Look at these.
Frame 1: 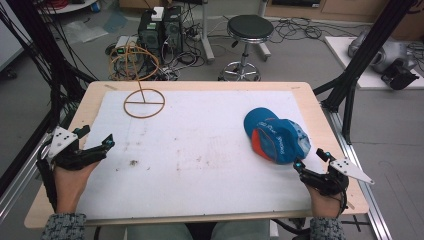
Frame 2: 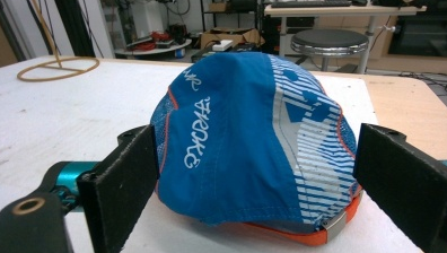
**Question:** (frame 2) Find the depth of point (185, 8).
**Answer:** The depth is 3377 mm.

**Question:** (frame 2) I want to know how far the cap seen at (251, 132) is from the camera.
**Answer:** The cap seen at (251, 132) sits about 143 mm away.

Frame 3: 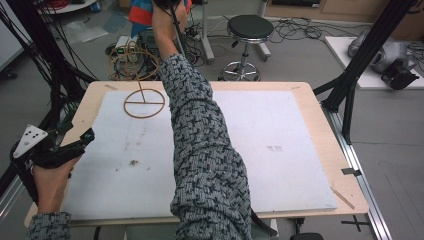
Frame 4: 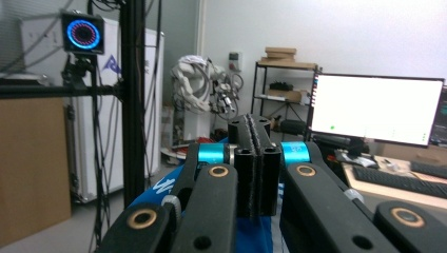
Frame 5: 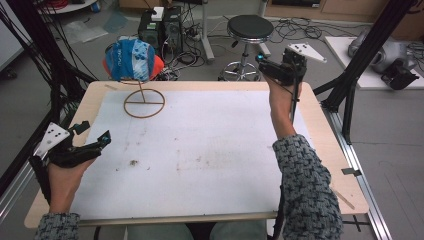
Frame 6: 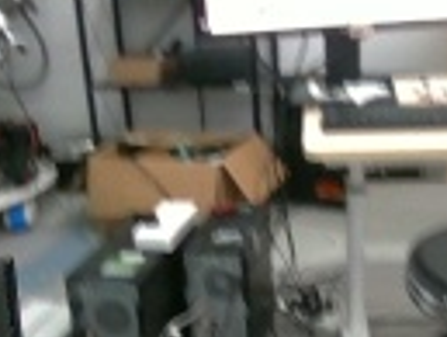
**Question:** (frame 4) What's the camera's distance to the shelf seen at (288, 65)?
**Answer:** 2660 mm from the camera.

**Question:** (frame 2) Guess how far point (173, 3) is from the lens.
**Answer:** Depth: 3384 mm.

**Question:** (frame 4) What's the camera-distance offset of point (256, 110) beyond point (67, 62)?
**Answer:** Close to 2354 mm.

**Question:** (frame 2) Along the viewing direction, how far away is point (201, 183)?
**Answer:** About 151 mm from the camera.

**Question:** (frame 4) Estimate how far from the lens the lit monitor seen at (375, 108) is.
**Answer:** Maybe 1256 mm.

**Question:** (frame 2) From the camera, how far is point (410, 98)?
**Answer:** Roughly 383 mm from the viewpoint.

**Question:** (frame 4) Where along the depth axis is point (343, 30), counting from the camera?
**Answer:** Somewhere near 2579 mm.

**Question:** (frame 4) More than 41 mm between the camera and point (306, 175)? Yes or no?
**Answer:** Yes

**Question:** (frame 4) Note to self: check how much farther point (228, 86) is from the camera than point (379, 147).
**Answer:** Roughly 991 mm.

